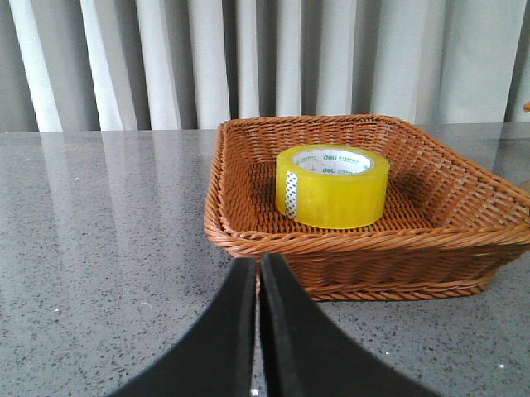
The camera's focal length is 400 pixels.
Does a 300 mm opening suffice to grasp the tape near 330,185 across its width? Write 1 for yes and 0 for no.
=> 1
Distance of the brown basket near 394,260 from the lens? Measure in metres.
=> Somewhere near 0.276 m.
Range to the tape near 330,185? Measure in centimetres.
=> It's about 36.2 cm away.
